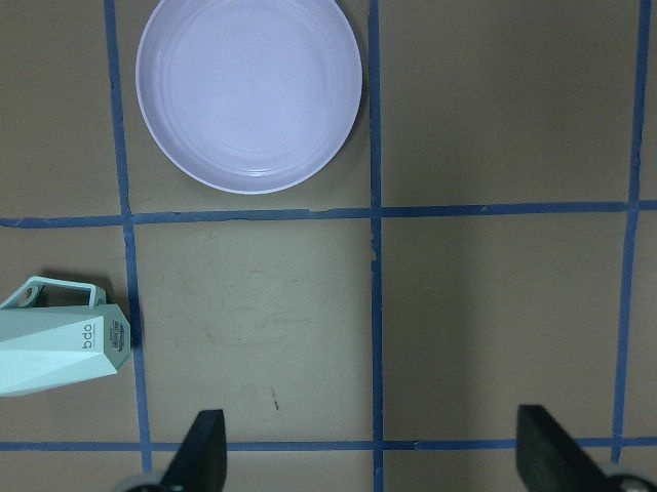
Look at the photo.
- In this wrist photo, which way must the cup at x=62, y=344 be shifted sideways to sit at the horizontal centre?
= right
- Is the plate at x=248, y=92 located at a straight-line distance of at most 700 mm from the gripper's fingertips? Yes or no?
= yes
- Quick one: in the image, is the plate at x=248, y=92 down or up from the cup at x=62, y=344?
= up
